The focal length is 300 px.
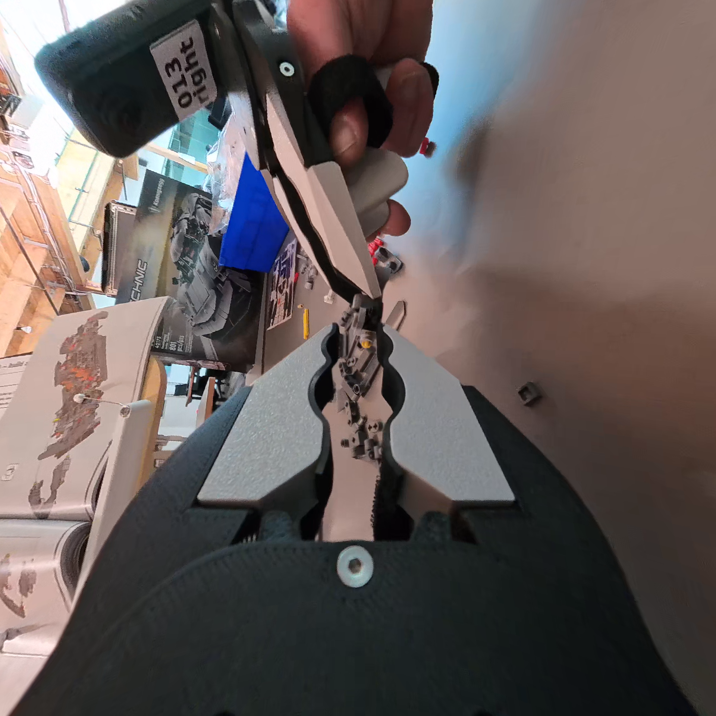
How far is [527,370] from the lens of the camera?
0.442 feet

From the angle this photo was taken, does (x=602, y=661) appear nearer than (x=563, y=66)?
Yes

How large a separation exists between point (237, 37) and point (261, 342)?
533 millimetres

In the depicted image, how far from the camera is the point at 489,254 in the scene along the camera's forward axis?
16.2cm

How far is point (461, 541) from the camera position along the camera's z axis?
0.204 ft

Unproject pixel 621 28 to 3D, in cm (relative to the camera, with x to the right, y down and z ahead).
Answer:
(10.7, -13.4, 12.2)

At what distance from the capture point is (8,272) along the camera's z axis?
4.528 metres

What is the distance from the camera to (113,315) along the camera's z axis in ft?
1.276

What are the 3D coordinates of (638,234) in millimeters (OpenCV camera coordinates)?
(100, -44, 107)

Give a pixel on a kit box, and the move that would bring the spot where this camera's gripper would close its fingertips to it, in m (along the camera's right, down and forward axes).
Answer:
(194, 248), offset (-0.350, -0.219, 0.489)

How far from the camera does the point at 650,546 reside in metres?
0.093

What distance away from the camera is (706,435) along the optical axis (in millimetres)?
87

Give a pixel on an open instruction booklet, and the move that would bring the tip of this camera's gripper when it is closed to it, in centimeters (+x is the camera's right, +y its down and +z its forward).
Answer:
(77, 387), offset (-32.9, 5.0, 20.0)

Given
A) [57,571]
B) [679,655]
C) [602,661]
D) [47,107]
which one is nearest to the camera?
[602,661]

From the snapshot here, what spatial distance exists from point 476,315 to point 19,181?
240.38 inches

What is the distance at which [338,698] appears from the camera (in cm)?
3.7

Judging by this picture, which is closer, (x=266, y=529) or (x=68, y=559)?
(x=266, y=529)

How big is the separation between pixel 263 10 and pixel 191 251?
58.3 centimetres

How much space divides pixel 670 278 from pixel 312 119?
14.8 centimetres
